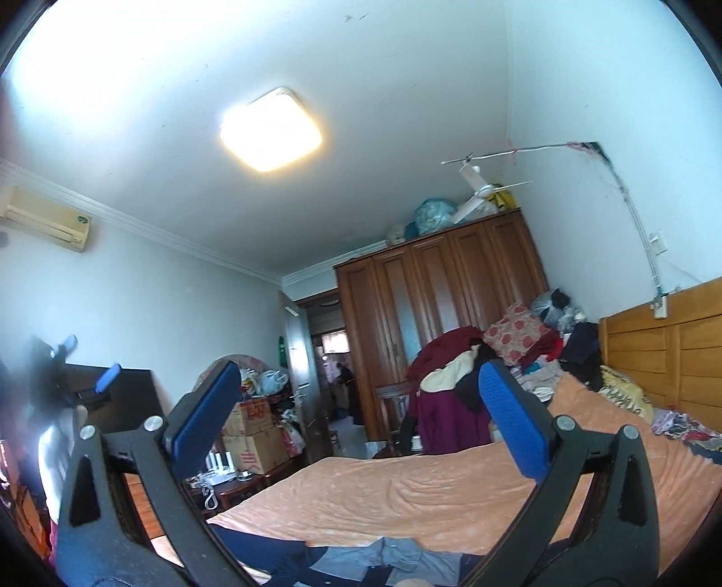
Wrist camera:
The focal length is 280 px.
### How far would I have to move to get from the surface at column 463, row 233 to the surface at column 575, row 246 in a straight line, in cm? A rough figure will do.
119 cm

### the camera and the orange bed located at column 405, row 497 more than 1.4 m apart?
nope

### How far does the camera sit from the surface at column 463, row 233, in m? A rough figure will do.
2.54 m

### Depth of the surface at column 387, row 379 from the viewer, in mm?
2627 mm

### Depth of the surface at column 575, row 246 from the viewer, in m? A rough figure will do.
1.47 m

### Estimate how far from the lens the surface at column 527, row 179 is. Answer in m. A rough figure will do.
1.87 m

